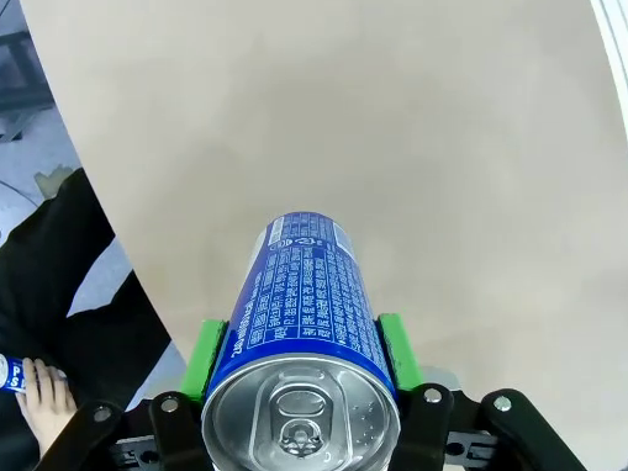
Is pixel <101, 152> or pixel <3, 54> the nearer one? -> pixel <101, 152>
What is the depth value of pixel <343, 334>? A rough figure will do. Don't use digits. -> one hundred fifteen millimetres
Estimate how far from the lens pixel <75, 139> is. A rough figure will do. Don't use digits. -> four hundred seventy-three millimetres
